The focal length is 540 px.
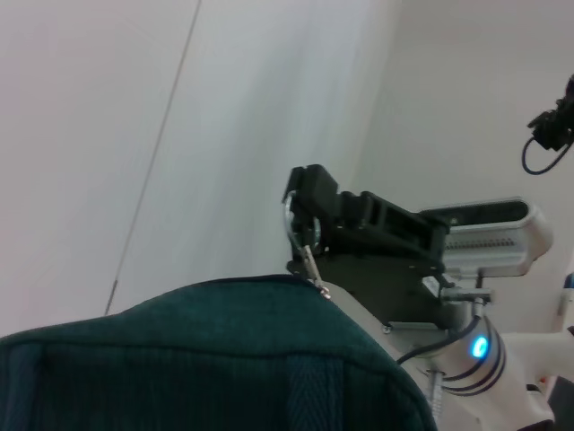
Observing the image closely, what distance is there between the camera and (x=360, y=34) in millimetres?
1431

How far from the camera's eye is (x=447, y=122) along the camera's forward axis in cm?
174.3

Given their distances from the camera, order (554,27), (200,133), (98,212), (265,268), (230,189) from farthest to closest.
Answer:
(554,27), (265,268), (230,189), (200,133), (98,212)

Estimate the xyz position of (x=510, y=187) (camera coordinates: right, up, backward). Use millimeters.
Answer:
(699, 94, -1680)

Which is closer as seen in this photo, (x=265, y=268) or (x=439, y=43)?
(x=265, y=268)

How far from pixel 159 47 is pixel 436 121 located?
4.236ft

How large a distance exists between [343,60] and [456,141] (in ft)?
1.899

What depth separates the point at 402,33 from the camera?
1.804 metres

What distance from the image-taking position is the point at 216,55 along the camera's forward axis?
762mm

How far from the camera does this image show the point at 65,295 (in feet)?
1.931

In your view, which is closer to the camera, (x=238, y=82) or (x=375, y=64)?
(x=238, y=82)

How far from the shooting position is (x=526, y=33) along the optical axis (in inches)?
66.47

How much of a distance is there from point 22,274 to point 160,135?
0.243 m

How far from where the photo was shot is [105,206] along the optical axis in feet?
2.014

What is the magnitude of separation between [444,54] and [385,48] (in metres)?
0.194

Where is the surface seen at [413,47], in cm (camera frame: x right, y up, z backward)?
(43.1, 55.5, -178.9)

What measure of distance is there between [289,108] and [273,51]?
0.514ft

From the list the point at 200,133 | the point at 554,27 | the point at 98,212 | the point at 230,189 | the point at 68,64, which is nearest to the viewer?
the point at 68,64

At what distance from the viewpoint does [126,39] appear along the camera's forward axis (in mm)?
581

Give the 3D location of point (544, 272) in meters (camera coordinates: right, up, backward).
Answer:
(0.793, -0.164, -1.662)

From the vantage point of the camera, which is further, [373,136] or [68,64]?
[373,136]

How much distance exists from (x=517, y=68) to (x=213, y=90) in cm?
125.8

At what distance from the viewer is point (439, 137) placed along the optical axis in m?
1.747
